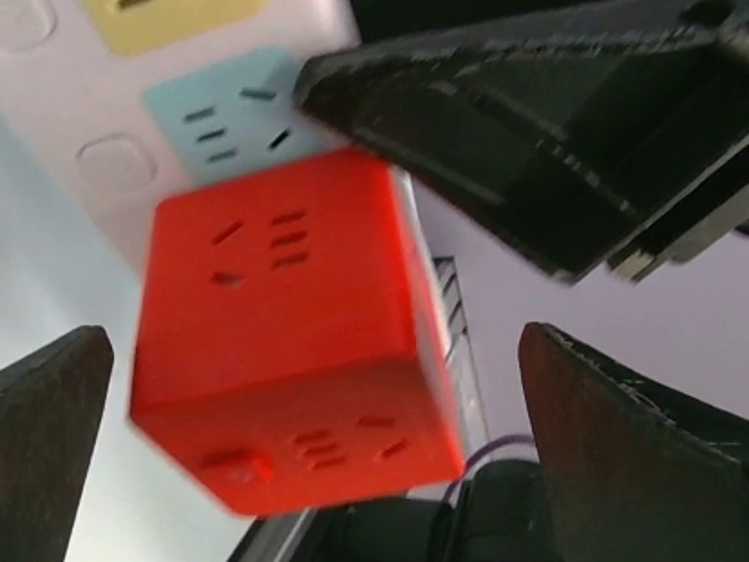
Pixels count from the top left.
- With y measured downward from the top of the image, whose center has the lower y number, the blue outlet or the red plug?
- The blue outlet.
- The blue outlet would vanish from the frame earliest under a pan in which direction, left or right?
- Right.
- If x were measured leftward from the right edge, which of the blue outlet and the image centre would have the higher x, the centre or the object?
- The object.
